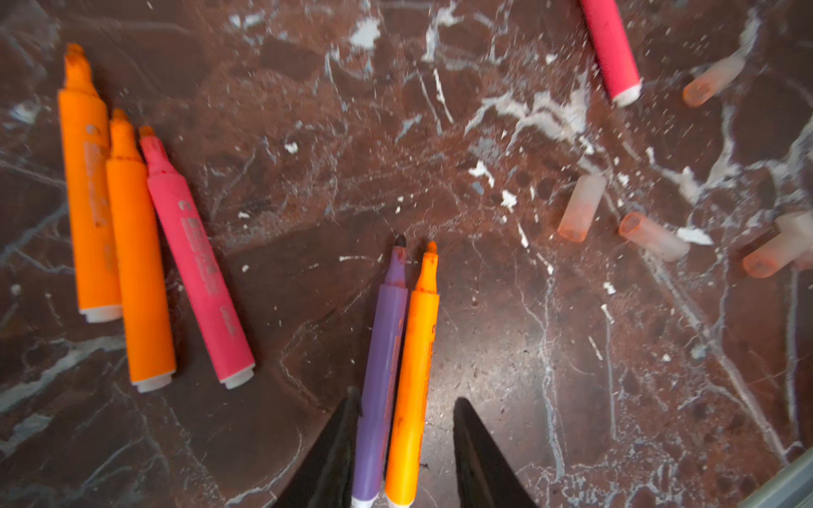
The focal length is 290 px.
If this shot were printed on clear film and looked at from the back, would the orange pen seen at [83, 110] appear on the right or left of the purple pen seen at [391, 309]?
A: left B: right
B

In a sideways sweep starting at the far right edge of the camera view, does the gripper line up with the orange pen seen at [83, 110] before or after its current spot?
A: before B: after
B

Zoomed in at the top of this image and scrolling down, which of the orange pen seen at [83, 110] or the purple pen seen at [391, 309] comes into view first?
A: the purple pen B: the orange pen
B

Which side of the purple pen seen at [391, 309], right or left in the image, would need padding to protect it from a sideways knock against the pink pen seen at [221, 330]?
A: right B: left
B

